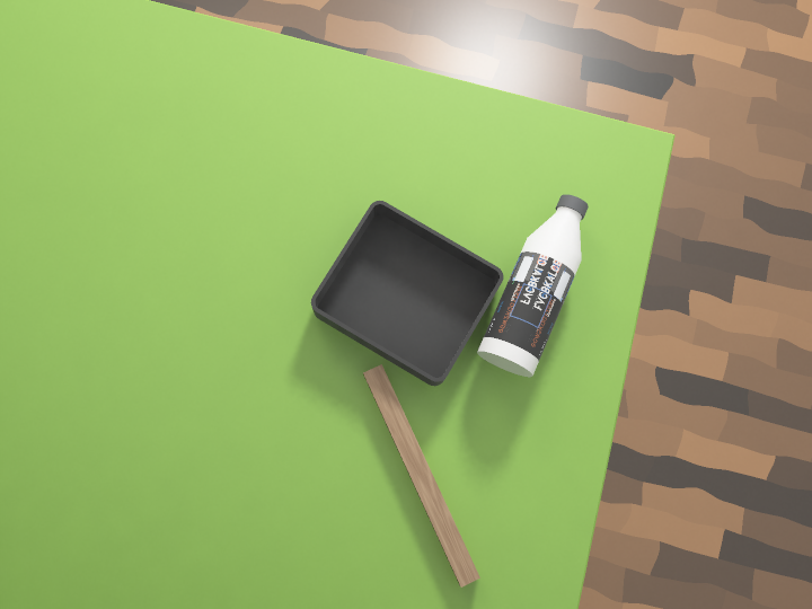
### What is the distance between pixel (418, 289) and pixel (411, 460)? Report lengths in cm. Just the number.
17.2

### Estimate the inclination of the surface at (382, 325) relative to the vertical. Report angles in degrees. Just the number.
90

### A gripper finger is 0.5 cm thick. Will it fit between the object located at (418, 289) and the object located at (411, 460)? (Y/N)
Y

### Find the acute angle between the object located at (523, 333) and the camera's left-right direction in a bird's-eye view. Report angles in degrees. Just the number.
66

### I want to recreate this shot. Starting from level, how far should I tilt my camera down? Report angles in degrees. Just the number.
78

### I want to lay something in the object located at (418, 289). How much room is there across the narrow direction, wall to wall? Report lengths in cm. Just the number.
12.2

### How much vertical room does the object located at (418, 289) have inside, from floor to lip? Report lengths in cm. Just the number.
3.4

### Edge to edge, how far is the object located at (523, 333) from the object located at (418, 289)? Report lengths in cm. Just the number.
0.5

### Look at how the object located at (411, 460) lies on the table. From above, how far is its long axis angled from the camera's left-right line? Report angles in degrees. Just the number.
65

